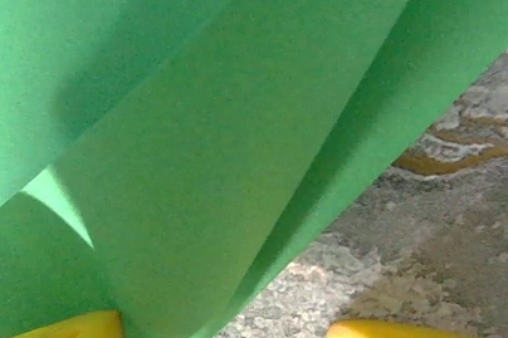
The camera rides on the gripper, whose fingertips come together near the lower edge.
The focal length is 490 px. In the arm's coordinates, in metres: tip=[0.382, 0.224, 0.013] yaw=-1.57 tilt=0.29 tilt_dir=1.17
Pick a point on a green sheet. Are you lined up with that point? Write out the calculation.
Green sheet: at (218, 32)
Where the gripper would land: (242, 328)
Error right in the picture ≈ -0.001 m
Error up in the picture ≈ 0.057 m
Picture right, in the arm's axes = (cos(yaw), sin(yaw)) = (cos(-1.57), sin(-1.57)) = (0.001, -1.000)
Picture up, in the arm's axes = (-sin(yaw), cos(yaw)) = (1.000, 0.001)
Move = error right * picture right + error up * picture up = -0.001 * (0.001, -1.000) + 0.057 * (1.000, 0.001) = (0.057, 0.001) m
Goal = tip + move = (0.382, 0.224) + (0.057, 0.001) = (0.439, 0.225) m
Length of the move = sqrt(0.057^2 + 0.001^2) = 0.057 m
Lined up (within 0.02 m)? 0.057 >= 0.02, so no
